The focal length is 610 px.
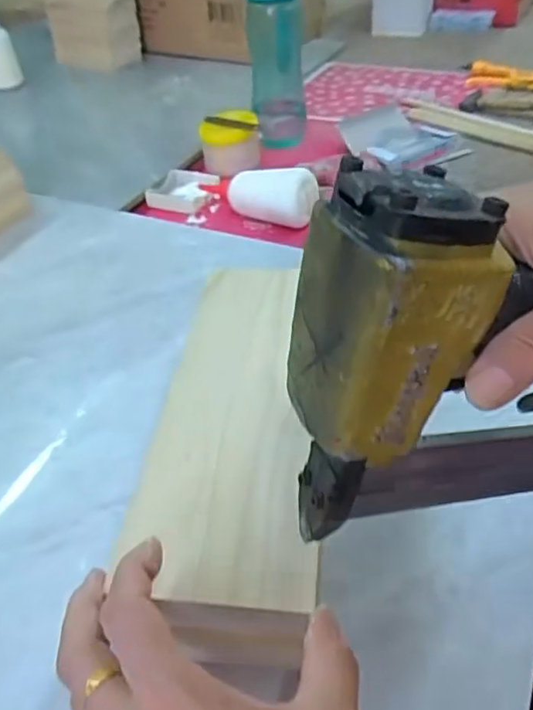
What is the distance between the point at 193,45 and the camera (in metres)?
1.190

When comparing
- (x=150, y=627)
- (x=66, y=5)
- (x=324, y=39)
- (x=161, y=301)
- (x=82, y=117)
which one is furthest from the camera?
(x=324, y=39)

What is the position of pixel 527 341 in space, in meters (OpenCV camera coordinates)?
(0.097, -0.005, 0.230)

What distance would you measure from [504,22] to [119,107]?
0.852m

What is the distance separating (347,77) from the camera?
3.646ft

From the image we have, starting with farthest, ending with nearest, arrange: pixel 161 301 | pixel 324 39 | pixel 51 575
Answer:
1. pixel 324 39
2. pixel 161 301
3. pixel 51 575

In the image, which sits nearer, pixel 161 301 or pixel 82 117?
pixel 161 301

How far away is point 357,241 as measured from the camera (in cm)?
19.9

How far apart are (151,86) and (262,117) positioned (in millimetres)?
313

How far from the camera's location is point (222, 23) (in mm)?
1122

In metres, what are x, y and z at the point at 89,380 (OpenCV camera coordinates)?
(-0.144, 0.021, 0.499)

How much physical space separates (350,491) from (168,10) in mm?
1169

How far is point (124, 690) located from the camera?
23.3 cm

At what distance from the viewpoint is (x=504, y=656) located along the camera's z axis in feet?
1.054

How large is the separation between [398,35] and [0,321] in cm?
115.1

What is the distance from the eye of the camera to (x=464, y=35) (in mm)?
1293

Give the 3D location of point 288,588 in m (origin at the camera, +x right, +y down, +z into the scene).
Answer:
(0.010, 0.107, 0.286)

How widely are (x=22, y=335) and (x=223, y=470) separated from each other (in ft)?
0.922

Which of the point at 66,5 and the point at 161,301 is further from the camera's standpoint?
the point at 66,5

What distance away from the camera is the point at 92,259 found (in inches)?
25.11

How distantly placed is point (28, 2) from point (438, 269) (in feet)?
5.967

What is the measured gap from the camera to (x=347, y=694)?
0.234m
